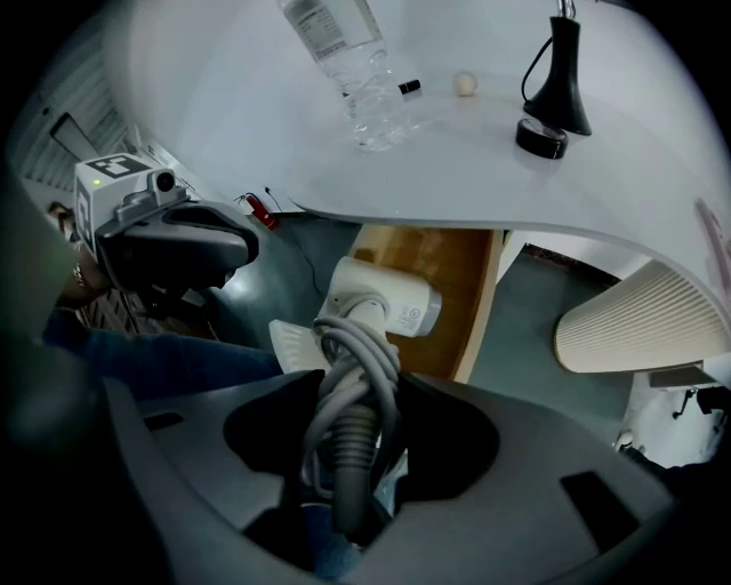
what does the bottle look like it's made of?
clear plastic
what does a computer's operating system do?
it manages the hardware and lets other programs run.
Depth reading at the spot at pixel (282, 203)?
Approx. 1.353 m
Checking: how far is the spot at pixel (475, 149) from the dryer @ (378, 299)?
Approx. 0.164 m
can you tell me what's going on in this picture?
a gripper is holding a pale handheld appliance with its cord wrapped around it, near a curved white table with a few small items on it.
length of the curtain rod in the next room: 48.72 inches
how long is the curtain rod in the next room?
the curtain rod in the next room is 48.72 inches long.
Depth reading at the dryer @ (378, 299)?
Approx. 0.137 m
